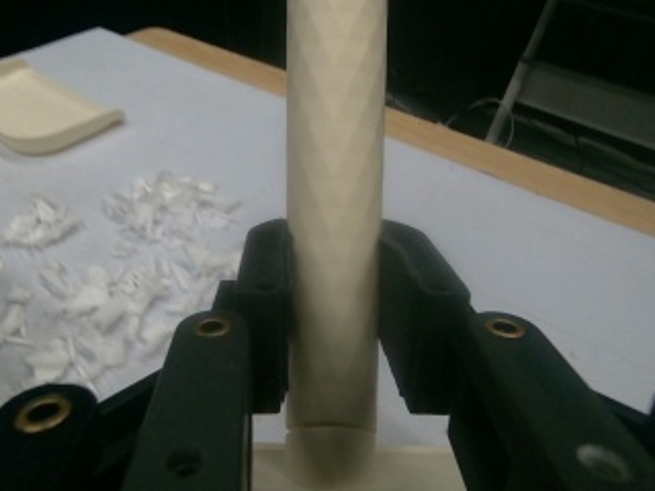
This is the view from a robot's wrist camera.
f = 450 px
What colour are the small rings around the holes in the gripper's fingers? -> Gold or brass-coloured
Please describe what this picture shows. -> A dark two-fingered gripper holds an upright cream-coloured cylindrical object with a faceted surface above a pale tabletop, on which white scraps are scattered to the left.
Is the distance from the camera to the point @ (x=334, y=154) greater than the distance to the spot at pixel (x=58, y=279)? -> no
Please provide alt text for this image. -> A robotic gripper grasps a pale, faceted cylinder over a table strewn with white scraps.
